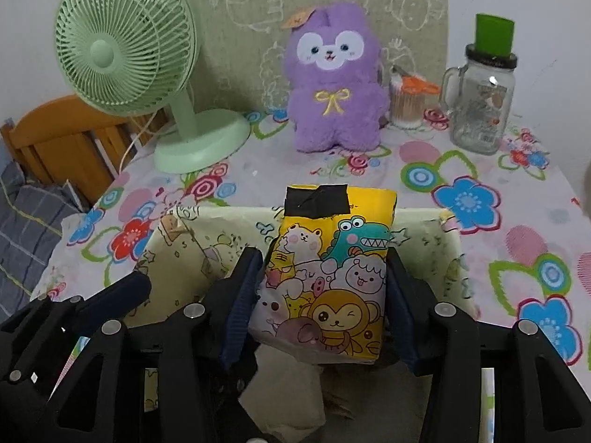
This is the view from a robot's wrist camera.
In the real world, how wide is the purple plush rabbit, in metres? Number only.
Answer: 0.119
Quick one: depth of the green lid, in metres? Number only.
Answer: 0.261
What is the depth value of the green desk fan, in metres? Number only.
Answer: 0.229
